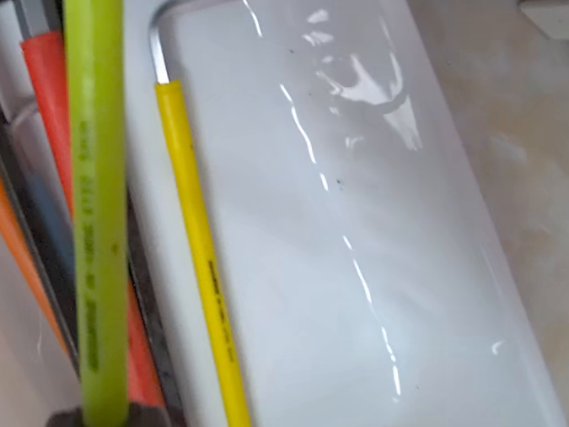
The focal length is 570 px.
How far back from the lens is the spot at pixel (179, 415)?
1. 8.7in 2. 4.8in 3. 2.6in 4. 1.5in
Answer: 1. 8.7in
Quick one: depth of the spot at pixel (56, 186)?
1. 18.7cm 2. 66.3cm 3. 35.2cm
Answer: 1. 18.7cm
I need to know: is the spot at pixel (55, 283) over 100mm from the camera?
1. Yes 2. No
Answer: 1. Yes
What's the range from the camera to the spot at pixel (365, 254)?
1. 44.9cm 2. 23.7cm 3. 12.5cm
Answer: 2. 23.7cm
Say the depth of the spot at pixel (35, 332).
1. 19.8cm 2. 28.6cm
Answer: 1. 19.8cm
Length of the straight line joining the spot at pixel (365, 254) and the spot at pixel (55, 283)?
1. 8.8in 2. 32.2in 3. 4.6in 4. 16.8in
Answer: 3. 4.6in
